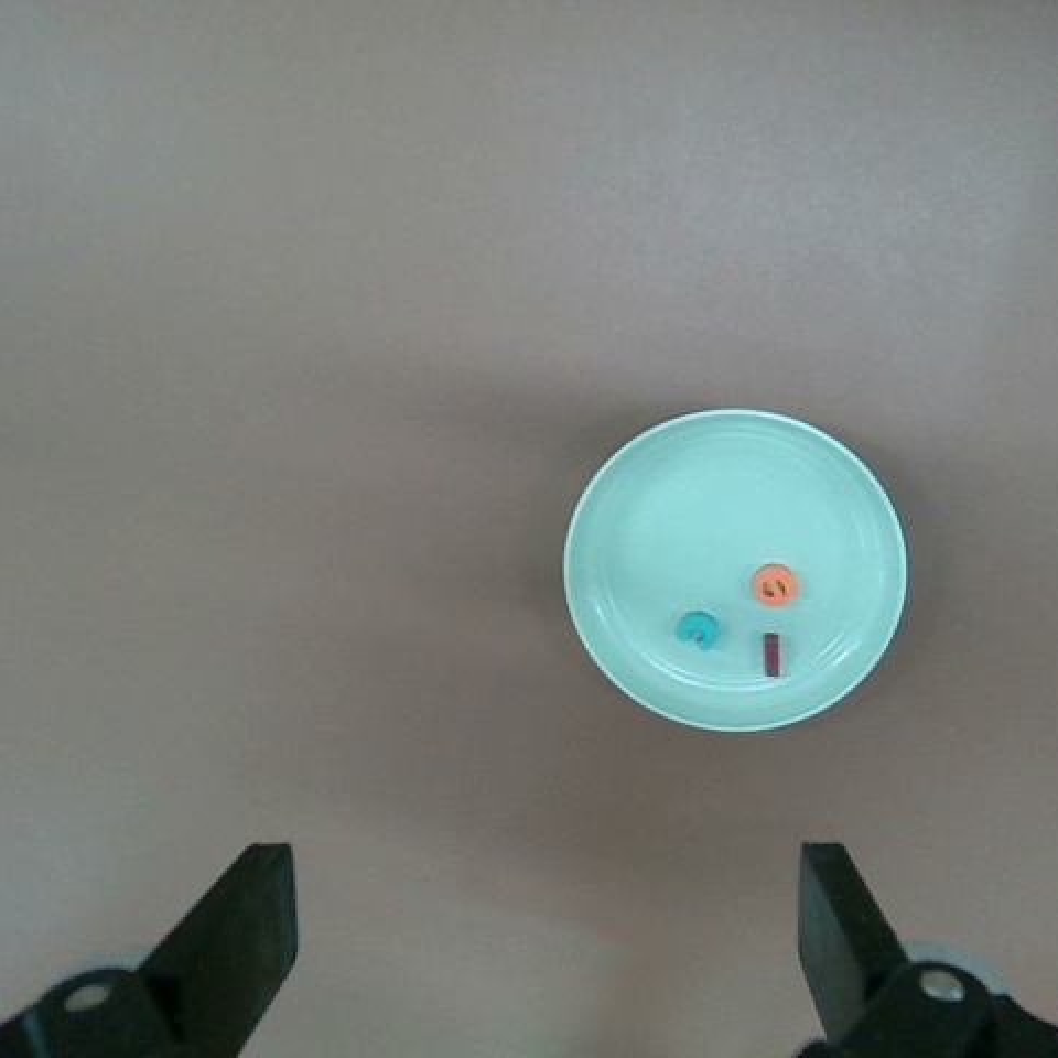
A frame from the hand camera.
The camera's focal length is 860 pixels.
[request] Before the grasp: does the plate fit within a 0.078 metres grip aperture?
[reply] No
[request] Estimate the camera's range to the plate.
[reply] The scene depth at the plate is 0.510 metres.
